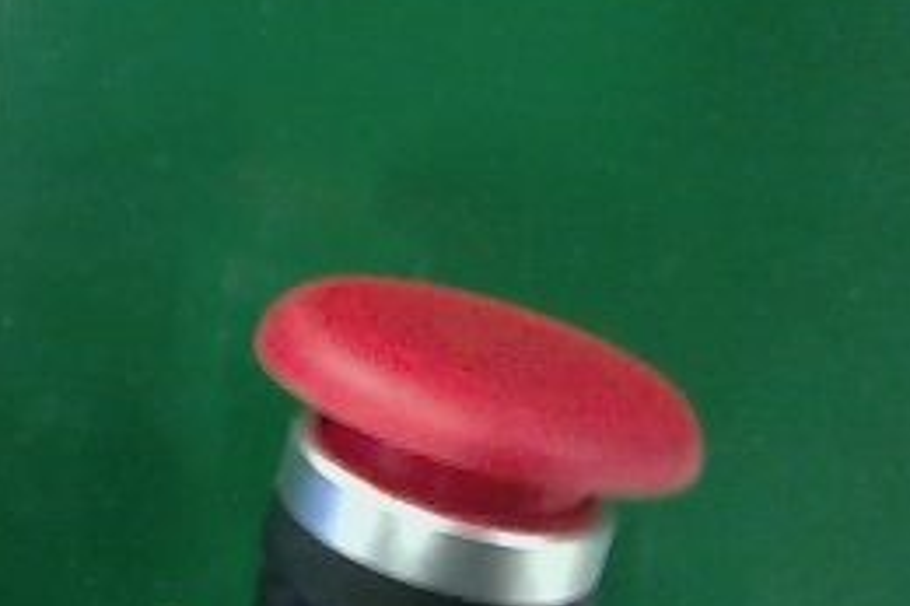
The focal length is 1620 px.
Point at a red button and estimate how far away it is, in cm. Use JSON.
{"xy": [484, 411], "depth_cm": 13.6}
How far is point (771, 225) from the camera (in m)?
0.184
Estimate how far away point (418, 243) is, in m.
0.181
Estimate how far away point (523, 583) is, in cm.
13.5
